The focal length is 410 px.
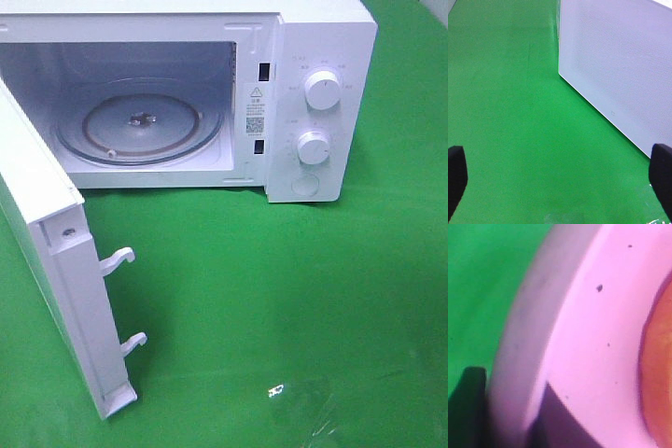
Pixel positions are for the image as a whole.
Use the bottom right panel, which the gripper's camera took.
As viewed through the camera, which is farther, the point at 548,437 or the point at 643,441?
the point at 643,441

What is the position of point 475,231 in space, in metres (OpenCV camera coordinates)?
(-0.058, -0.072, 0.273)

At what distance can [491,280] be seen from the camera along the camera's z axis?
0.941ft

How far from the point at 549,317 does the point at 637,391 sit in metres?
0.091

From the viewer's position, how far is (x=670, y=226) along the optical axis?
0.155 m

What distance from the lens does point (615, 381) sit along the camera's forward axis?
0.517 feet

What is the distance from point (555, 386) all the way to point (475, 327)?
16.0 centimetres

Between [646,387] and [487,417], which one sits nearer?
[487,417]

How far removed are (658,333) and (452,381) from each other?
0.515 feet

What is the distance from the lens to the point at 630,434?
0.553 ft

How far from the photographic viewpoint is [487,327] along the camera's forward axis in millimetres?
288

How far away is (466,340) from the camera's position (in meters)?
0.277

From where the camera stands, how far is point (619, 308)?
5.91 inches

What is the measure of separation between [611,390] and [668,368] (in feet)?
0.072

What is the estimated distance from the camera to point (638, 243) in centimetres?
14.7

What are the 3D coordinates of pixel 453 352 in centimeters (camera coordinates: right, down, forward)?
(-7.1, 1.1, 27.0)

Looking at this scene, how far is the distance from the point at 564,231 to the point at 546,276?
1.3 cm

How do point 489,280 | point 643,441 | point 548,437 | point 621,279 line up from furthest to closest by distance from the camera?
1. point 489,280
2. point 643,441
3. point 621,279
4. point 548,437

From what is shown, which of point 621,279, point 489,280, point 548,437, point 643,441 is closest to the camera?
point 548,437

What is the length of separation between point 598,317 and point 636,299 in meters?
0.021

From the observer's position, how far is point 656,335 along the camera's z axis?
0.163m

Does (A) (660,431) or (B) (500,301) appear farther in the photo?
(B) (500,301)

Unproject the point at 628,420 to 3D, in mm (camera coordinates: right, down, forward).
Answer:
(26, 32, 167)
